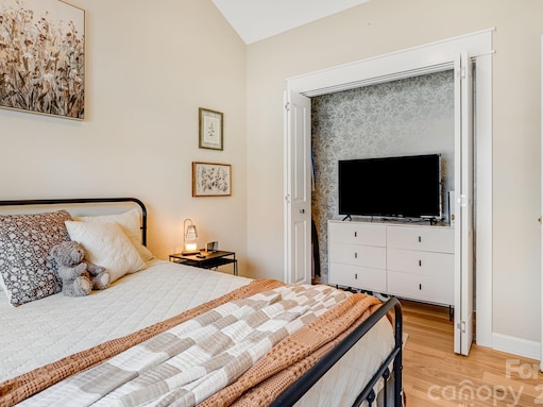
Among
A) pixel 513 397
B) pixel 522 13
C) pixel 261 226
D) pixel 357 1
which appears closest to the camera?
pixel 513 397

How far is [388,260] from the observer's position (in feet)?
10.7

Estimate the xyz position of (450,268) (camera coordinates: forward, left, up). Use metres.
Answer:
(2.93, -1.58, -0.57)

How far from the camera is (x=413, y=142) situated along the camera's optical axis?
346 cm

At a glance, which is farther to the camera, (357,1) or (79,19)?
(357,1)

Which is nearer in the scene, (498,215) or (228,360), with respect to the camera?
(228,360)

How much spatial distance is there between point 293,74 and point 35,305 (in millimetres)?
2939

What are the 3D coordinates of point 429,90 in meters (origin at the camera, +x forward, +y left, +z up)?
(3.35, -1.62, 1.16)

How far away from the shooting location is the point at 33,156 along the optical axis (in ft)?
7.09

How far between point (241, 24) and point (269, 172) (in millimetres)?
1630

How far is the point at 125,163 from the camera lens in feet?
8.74

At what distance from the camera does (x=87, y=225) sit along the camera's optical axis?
6.29 ft

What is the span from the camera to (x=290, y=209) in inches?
133

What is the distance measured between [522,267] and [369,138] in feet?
6.51

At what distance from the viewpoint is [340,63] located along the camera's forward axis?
311 cm

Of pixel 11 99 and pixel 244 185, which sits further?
pixel 244 185

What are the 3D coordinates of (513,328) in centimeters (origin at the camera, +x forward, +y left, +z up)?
(234, -171, -88)

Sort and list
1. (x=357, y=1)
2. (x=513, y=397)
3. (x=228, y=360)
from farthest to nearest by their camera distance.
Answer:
(x=357, y=1) → (x=513, y=397) → (x=228, y=360)

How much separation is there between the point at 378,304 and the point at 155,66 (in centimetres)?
259

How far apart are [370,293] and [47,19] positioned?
3634 millimetres

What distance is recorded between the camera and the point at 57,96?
7.33 feet

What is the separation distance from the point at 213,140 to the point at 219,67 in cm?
79

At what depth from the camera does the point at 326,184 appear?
4108mm
